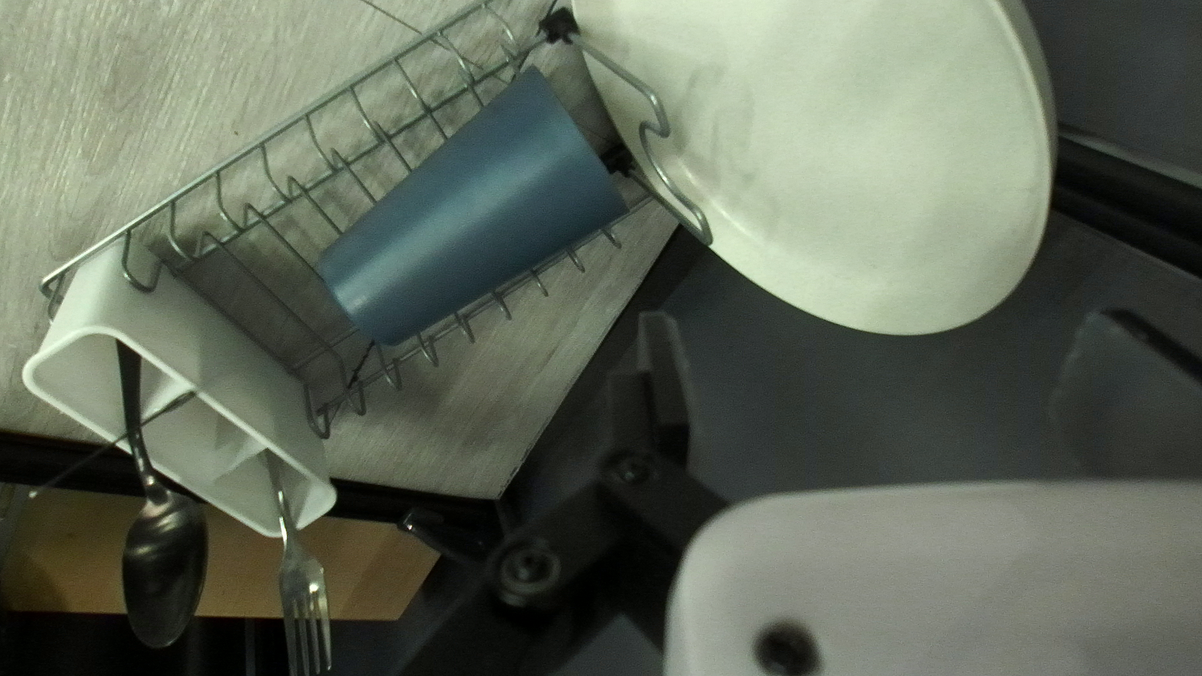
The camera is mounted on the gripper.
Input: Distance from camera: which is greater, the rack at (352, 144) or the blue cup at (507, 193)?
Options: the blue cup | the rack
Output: the rack
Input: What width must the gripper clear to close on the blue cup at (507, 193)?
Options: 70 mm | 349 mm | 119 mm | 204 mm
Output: 70 mm
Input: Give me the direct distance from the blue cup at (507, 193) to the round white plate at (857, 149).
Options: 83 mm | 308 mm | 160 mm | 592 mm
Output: 160 mm
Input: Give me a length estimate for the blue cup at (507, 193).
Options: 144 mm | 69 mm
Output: 144 mm
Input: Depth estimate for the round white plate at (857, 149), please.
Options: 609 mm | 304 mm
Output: 304 mm
